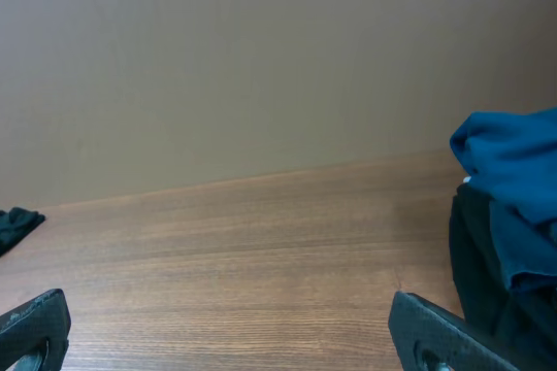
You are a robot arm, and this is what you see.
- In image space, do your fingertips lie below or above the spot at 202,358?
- In the picture, the fingertips are above the spot at 202,358.
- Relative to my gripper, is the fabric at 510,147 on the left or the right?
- Pretty sure it's right.
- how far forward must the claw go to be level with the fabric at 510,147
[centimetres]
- I'd say 20.3 cm.
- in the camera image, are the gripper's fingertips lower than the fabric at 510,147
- Yes.
